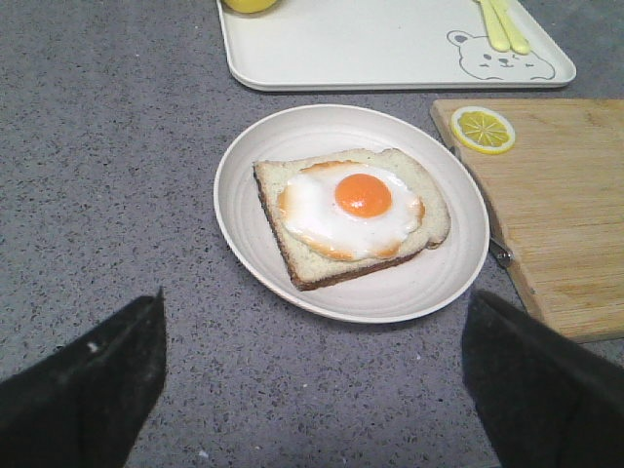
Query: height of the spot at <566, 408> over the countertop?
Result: ~20.9 cm.
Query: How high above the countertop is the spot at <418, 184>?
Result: ~2.0 cm.
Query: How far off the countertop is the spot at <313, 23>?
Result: ~0.0 cm.
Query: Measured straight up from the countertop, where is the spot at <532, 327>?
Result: ~20.6 cm.
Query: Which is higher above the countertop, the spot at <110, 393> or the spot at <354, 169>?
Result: The spot at <110, 393>.
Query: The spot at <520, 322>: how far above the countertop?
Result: ~20.5 cm.
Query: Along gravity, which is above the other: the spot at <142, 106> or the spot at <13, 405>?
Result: The spot at <13, 405>.
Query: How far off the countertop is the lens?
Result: ~27.9 cm.
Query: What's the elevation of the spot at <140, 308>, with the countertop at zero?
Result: ~19.2 cm.
